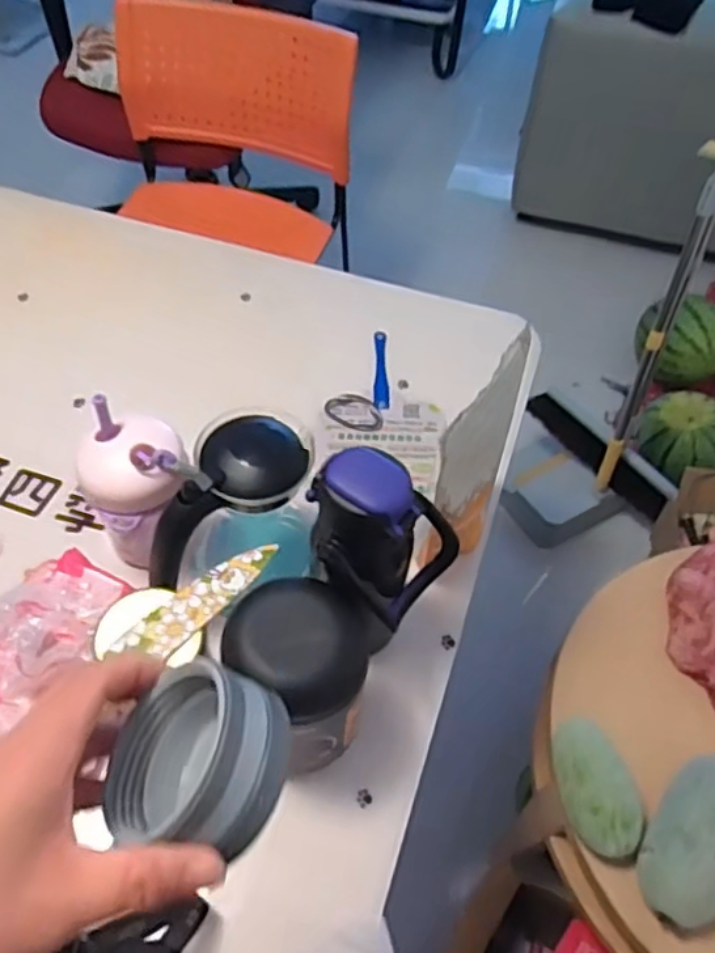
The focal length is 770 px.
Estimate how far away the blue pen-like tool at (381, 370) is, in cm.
93.1
